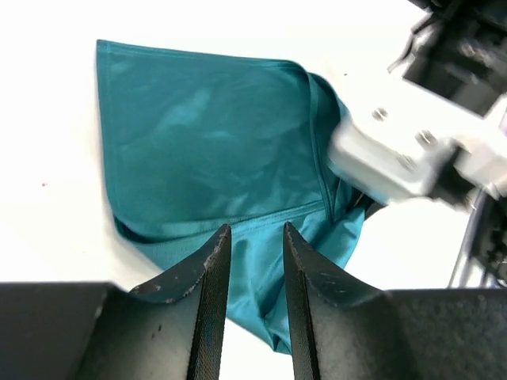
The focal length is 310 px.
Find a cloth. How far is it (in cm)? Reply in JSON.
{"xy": [215, 140], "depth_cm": 25.7}
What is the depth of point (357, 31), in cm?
36.7
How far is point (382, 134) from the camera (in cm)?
12.2
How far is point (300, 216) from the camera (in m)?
0.272
